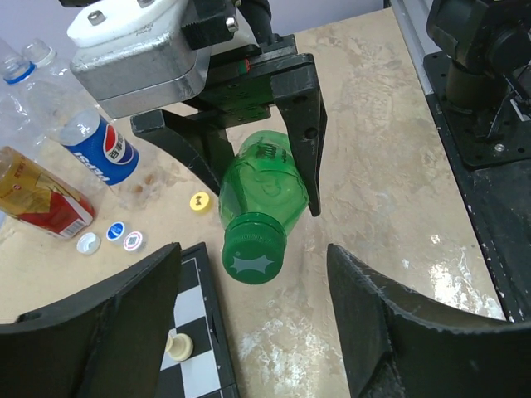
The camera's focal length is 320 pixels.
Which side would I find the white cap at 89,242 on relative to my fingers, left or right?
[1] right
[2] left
2
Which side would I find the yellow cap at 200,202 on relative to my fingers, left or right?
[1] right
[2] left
2
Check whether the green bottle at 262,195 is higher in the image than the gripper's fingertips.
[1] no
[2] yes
2
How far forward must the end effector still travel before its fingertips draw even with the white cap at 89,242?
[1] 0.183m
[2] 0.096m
1
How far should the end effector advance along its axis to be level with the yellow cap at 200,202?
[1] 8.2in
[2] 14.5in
1
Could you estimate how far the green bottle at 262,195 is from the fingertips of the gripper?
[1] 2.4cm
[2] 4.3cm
2
